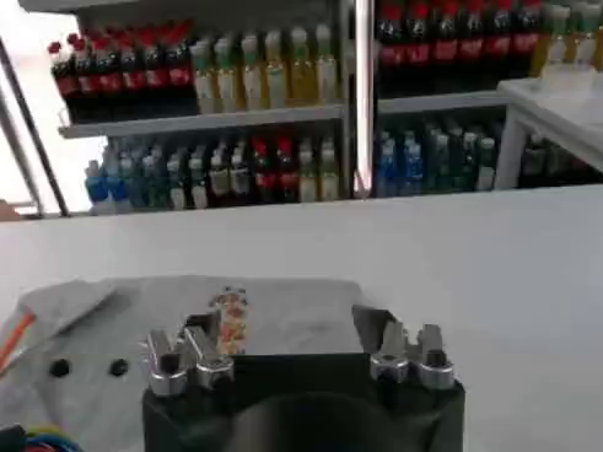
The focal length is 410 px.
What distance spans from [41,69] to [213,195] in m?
1.143

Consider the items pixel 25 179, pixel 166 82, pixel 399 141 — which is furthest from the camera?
pixel 25 179

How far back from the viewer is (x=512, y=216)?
1.540 ft

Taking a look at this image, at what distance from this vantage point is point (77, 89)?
1.201 meters

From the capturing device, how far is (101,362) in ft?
1.028

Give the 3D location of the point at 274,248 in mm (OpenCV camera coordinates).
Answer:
(-30, 25, 443)

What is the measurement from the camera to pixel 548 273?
1.250ft

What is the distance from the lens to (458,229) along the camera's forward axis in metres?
0.456

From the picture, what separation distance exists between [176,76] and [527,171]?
1.105 metres

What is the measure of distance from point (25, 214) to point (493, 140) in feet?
7.389

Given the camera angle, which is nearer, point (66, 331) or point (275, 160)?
point (66, 331)

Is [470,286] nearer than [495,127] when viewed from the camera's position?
Yes

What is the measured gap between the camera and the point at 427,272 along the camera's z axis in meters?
0.394

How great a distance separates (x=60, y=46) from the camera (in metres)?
1.186

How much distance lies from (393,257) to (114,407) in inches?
11.11

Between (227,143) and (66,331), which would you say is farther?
(227,143)

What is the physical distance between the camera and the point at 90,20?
1417 mm

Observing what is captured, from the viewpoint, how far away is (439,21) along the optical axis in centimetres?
112.6

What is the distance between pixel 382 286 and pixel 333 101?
3.036 feet

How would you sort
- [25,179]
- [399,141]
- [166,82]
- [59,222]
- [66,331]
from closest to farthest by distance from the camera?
[66,331], [59,222], [166,82], [399,141], [25,179]

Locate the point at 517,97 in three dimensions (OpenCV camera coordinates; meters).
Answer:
(0.479, -0.285, 0.929)

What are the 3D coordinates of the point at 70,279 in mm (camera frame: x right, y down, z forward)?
(-246, 57, 418)

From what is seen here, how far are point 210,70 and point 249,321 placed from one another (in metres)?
1.021
